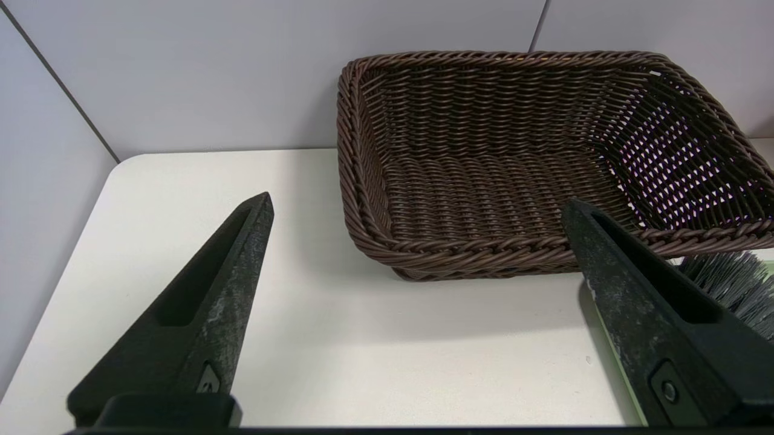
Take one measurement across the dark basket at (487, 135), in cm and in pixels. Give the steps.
True size ≈ 30.0 cm
Edges: (339, 169), (756, 153)
Size in the image = √((756 − 339)² + (169 − 153)²) = 417 px
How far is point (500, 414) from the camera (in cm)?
26.4
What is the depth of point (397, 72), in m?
0.329
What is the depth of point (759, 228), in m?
0.242
